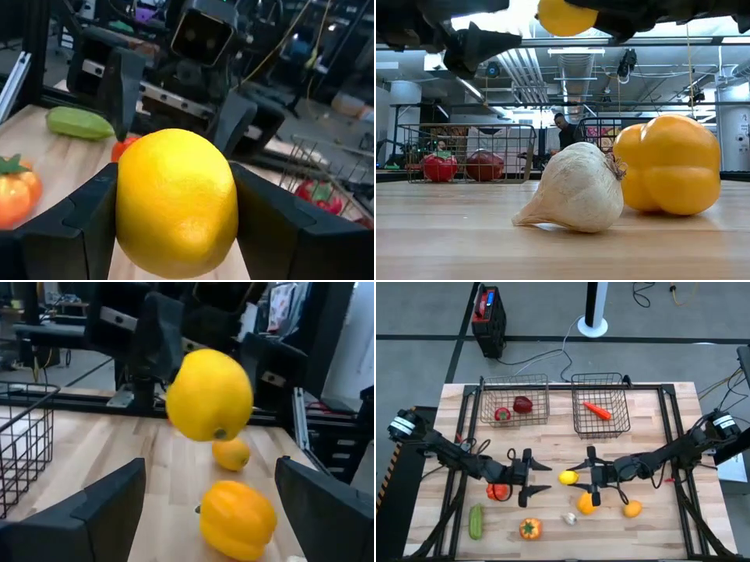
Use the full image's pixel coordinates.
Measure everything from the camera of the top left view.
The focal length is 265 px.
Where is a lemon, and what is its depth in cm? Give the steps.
Location: (176, 201)
Edges: (116, 203), (237, 203)
Apparent span = 237 - 116 = 121 px
Actual span ≈ 4.0 cm
Depth = focal length · actual span / apparent span = 265 · 4.0 / 121 = 8.8 cm
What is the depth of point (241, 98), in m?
0.211
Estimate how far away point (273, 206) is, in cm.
7.0
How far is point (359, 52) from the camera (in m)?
4.303
